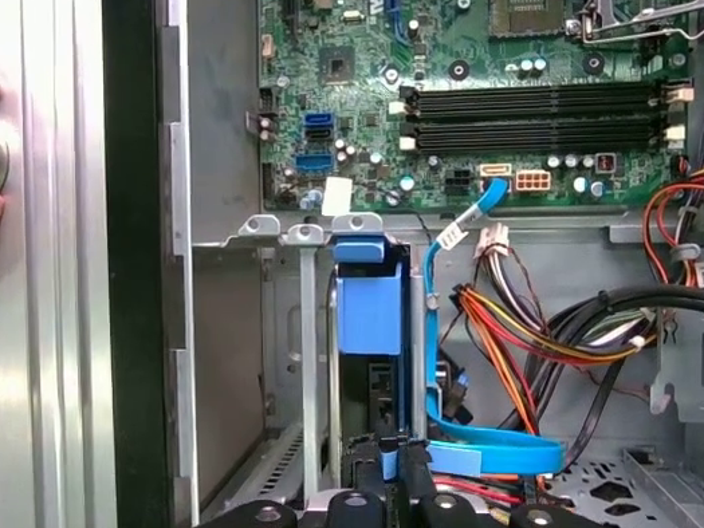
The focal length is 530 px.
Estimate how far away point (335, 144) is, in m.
0.311
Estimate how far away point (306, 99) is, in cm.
32.2
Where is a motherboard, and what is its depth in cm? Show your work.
Location: (433, 64)
Edges: (260, 75), (688, 75)
Size in the image = 688 − 260 = 428 px
True size ≈ 24.5 cm
Distance = focal length × true size ÷ size in the image = 530 × 24.5 ÷ 428 = 30.3 cm
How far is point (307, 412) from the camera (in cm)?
18.8
